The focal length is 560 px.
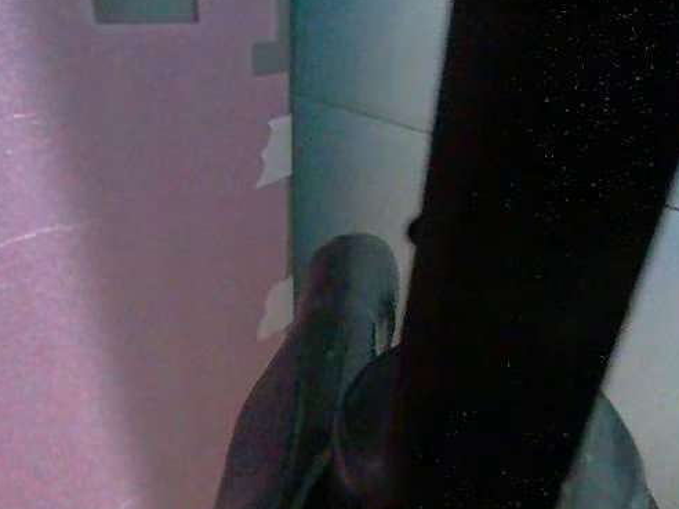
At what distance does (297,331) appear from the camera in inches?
3.14

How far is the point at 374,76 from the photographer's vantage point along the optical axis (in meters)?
0.412

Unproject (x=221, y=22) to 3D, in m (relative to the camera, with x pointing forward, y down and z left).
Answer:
(0.268, -0.109, 0.055)

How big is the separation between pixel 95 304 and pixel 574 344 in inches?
9.67

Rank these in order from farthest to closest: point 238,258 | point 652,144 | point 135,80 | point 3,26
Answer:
1. point 238,258
2. point 135,80
3. point 3,26
4. point 652,144

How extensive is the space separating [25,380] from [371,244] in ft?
0.676

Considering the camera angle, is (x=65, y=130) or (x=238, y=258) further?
(x=238, y=258)

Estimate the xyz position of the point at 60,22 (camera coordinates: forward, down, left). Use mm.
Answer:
(210, -84, 101)

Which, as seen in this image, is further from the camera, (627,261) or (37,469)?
(37,469)

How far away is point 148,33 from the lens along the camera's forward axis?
23.8 cm

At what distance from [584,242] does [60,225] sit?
229 mm

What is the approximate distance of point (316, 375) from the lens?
0.222 ft

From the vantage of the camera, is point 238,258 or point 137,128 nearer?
point 137,128

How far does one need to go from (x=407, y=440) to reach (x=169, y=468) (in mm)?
312

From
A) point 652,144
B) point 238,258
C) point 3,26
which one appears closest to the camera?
point 652,144

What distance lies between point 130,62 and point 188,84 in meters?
0.031

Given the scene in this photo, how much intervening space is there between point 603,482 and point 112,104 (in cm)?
23.1

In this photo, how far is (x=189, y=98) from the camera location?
0.266 meters

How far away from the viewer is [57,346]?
0.249 m

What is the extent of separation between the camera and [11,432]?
9.62 inches

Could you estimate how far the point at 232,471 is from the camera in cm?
6.5

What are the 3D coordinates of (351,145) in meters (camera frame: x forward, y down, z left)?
(0.450, -0.087, -0.009)

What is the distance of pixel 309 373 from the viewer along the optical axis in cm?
6.8
